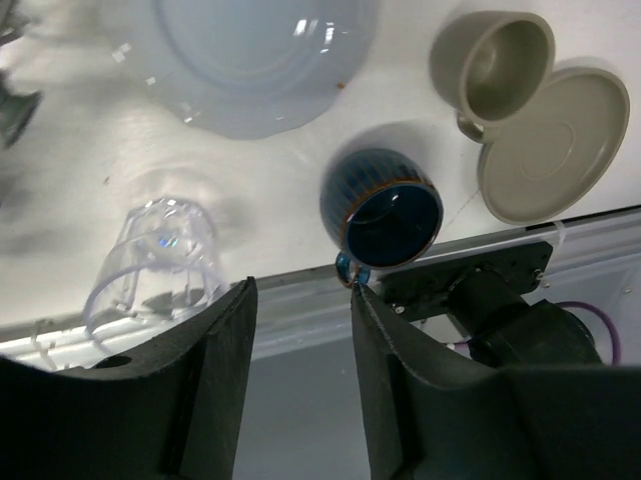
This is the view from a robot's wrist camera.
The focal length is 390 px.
Query: Depth to the beige cup at x=493, y=57, please. No need to be exact.
Result: It's roughly 275 mm from the lens.
Query: how far away is the blue cup at x=382, y=205 from the camera in this shot
No need to be exact.
Result: About 325 mm from the camera.
Query: Quick one: is the blue cup at x=382, y=205 under 130 mm wide? Write 1 for yes and 0 for no.
Result: 1
